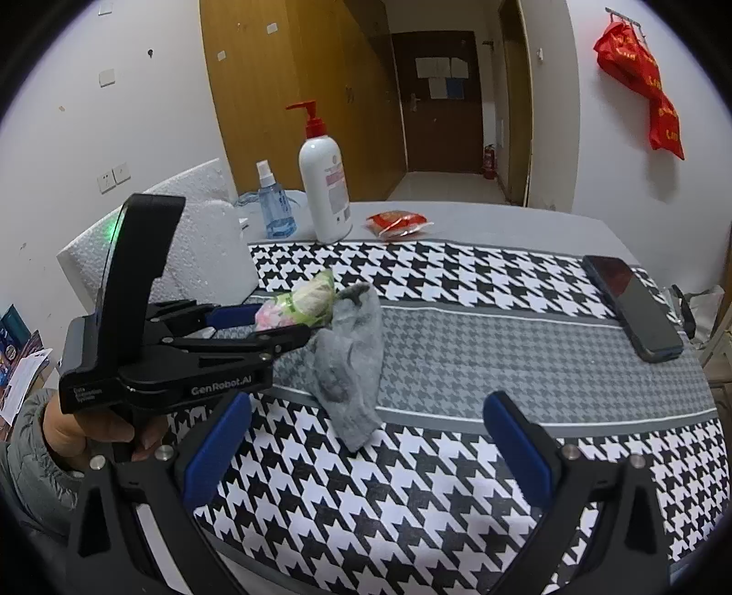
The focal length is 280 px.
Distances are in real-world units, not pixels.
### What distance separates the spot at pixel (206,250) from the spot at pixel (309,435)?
197 mm.

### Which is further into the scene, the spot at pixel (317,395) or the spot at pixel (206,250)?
The spot at pixel (206,250).

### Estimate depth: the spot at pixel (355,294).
238 mm.

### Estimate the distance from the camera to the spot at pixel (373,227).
393 mm.

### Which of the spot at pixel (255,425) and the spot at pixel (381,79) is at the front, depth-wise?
The spot at pixel (255,425).

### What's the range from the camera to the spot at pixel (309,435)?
174 mm.

